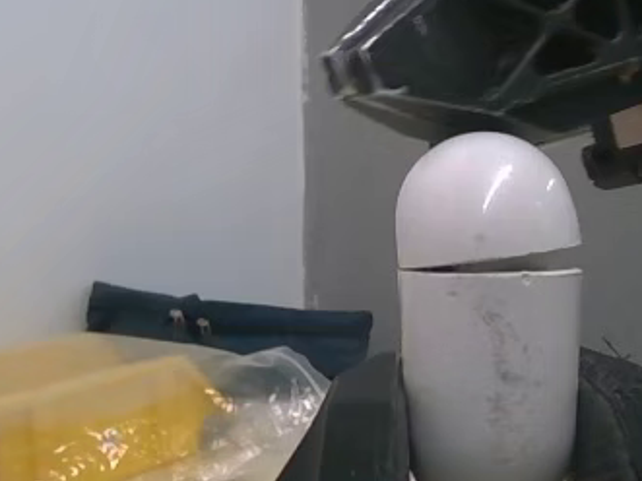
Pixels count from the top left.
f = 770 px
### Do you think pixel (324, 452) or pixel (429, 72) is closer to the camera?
pixel (324, 452)

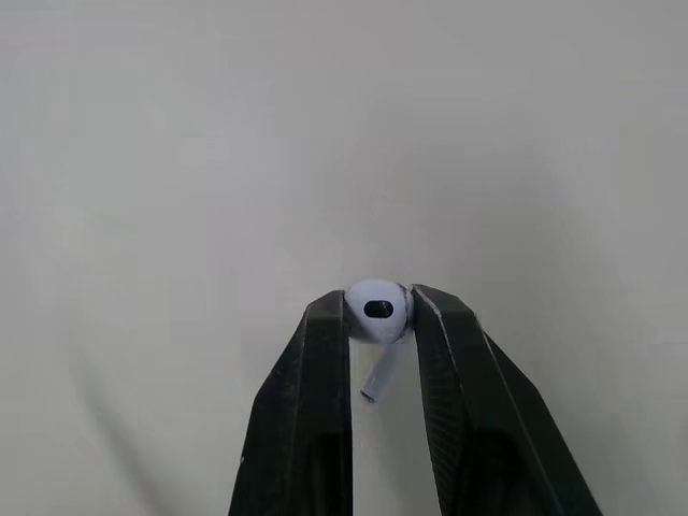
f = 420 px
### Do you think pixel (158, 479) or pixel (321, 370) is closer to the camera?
pixel (321, 370)

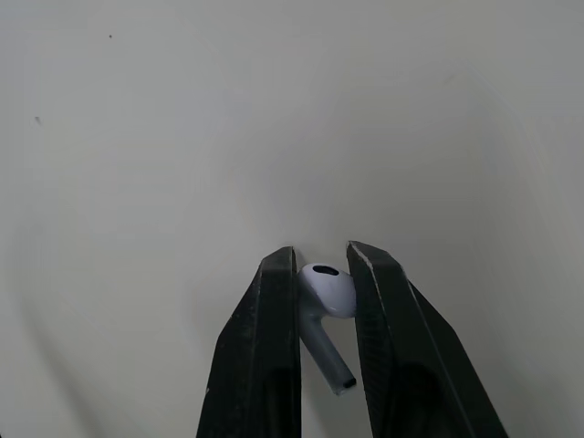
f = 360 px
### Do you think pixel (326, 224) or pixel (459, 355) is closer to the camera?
pixel (459, 355)

